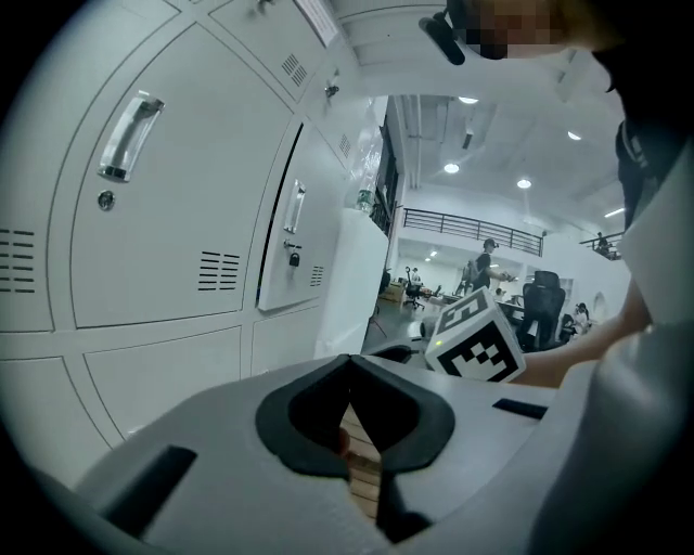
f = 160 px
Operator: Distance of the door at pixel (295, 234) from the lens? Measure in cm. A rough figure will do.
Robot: around 36 centimetres
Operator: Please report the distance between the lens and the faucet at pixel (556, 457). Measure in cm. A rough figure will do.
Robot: no faucet visible
